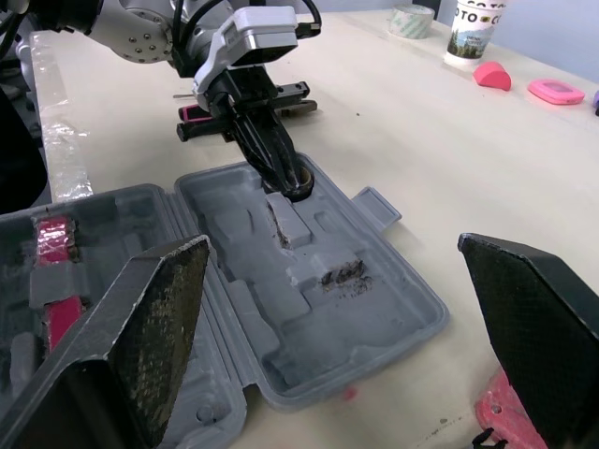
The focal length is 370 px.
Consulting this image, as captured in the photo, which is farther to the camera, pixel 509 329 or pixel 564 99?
pixel 564 99

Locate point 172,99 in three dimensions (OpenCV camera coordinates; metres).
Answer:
(-0.155, -0.157, 0.450)

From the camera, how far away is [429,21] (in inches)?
26.63

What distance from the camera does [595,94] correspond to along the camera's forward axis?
520 mm

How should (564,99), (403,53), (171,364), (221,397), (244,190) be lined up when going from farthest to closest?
(403,53) > (564,99) > (244,190) > (221,397) > (171,364)

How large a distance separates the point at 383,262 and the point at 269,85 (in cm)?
16.4

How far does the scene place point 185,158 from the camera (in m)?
0.356

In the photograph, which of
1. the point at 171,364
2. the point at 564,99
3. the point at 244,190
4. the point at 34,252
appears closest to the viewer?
the point at 171,364

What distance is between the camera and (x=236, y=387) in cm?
17.8

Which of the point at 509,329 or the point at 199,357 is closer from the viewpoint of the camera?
the point at 509,329

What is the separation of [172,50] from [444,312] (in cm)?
30.1

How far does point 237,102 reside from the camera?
0.278 meters

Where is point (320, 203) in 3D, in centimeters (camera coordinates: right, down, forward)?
(1.8, -1.9, 30.4)

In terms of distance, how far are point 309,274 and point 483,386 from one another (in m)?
0.121

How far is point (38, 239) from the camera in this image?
24.0 centimetres

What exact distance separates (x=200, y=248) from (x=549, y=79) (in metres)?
0.650

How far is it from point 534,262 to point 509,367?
2.4cm

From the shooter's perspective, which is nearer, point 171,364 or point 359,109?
point 171,364

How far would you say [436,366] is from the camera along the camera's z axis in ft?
0.695

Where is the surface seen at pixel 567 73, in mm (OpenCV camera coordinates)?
(457, -260, 612)

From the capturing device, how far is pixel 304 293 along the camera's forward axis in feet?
0.797

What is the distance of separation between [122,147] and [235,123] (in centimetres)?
14.7

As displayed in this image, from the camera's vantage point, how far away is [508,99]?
1.686 ft
